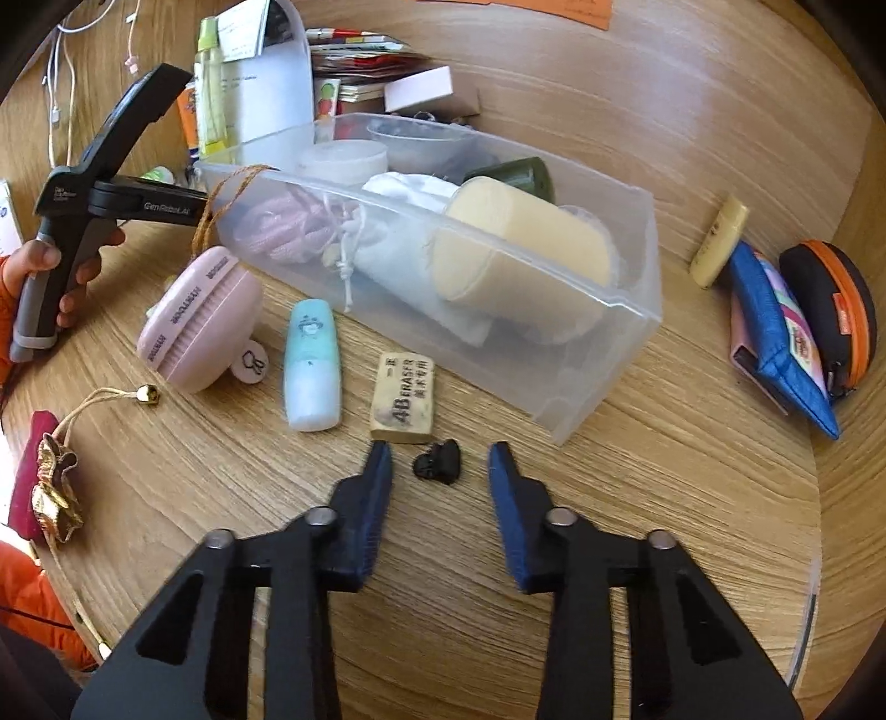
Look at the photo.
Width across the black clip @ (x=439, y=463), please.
Best guess: 1.9 cm.
